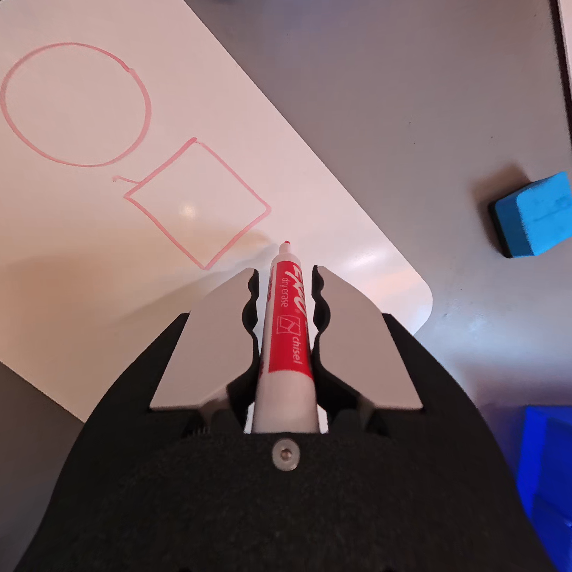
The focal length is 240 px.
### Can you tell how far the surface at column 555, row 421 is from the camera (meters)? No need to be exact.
Around 0.18 meters

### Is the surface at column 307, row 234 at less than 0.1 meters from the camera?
No

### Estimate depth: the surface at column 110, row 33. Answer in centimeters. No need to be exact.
Around 14 centimeters

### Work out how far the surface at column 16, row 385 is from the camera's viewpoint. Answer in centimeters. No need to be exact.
Around 15 centimeters

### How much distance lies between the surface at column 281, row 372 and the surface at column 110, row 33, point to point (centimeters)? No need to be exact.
Around 22 centimeters

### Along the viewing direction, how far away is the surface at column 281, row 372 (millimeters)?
Around 69 millimeters

